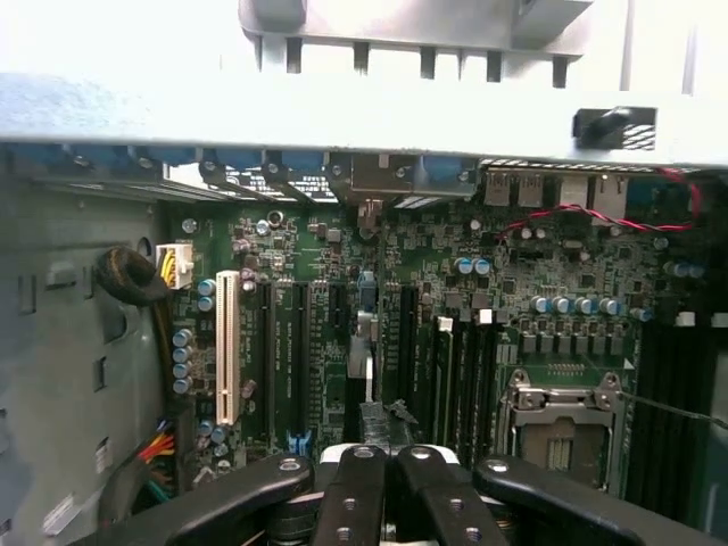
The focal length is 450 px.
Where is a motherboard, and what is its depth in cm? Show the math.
Position in the image: (481, 315)
Endpoints: (174, 326), (639, 336)
Apparent span = sqrt((639 - 174)^2 + (336 - 326)^2) = 465 px
Physical span: about 27.2 cm
Distance = focal length * physical span / apparent span = 450 * 27.2 / 465 = 26.3 cm
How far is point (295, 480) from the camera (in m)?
0.095
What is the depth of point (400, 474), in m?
0.105
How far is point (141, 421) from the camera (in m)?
0.239
